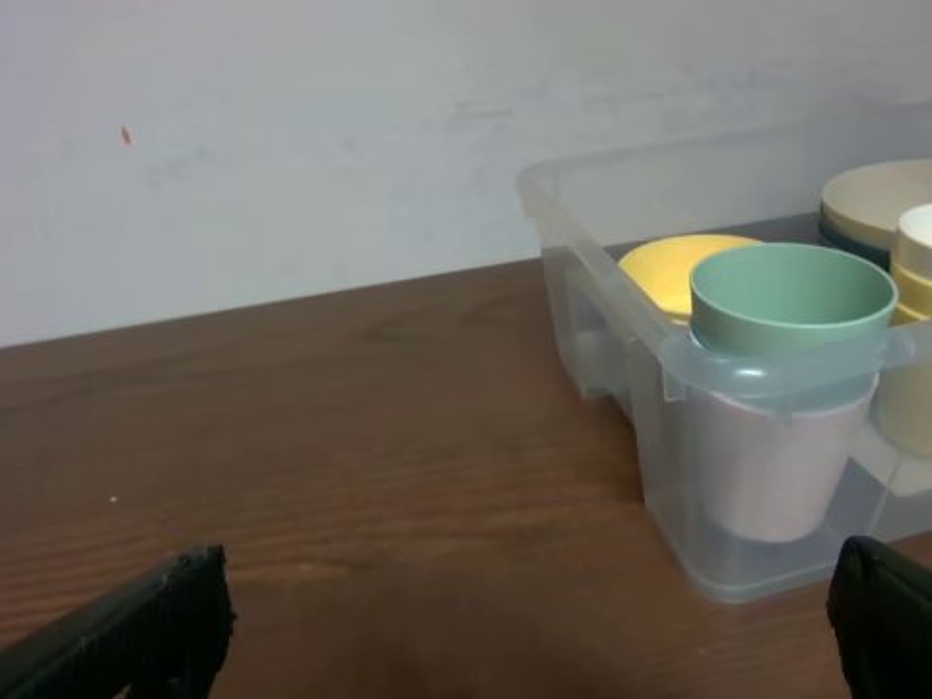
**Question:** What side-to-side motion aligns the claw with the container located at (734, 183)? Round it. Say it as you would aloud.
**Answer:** Fifteen centimetres right.

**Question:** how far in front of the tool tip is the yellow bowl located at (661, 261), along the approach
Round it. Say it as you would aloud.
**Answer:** Thirty-four centimetres.

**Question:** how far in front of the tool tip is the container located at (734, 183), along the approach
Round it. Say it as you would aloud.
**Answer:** Thirty-eight centimetres.

